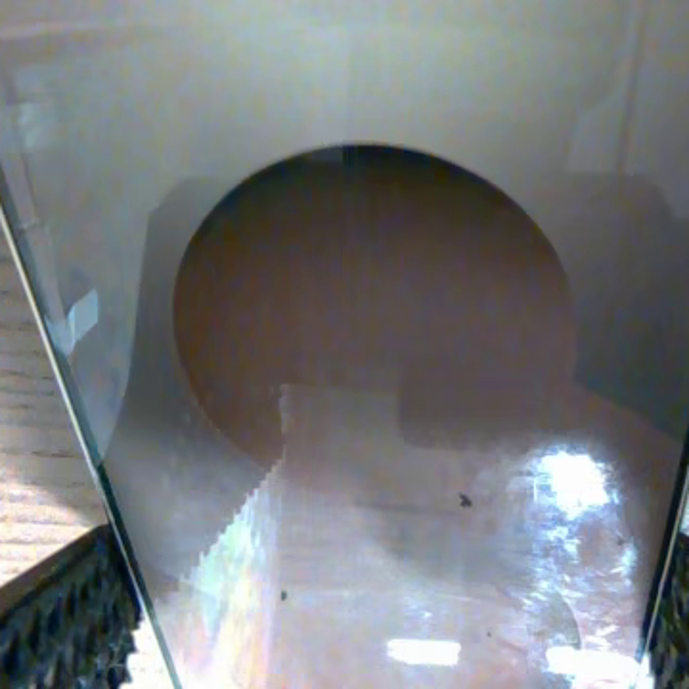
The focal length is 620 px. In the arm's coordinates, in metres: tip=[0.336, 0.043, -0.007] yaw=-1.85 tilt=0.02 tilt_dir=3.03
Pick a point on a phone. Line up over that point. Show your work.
Phone: at (379, 213)
Spot straight below the gripper: (402, 552)
Gap right in the image ≈ -0.003 m
Gap up in the image ≈ 0.054 m
Image right, in the arm's axes = (cos(yaw), sin(yaw)) = (cos(-1.85), sin(-1.85)) = (-0.276, -0.961)
Image up, in the arm's axes = (-sin(yaw), cos(yaw)) = (0.961, -0.276)
Move = gap right · image right + gap up · image up = -0.003 · (-0.276, -0.961) + 0.054 · (0.961, -0.276) = (0.053, -0.012) m
Goal = tip + move = (0.336, 0.043) + (0.053, -0.012) = (0.389, 0.031) m
Length of the move = √(0.053² + (-0.012)²) = 0.054 m
Lined up before moving (within 0.02 m)? 0.054 ≥ 0.02, so no
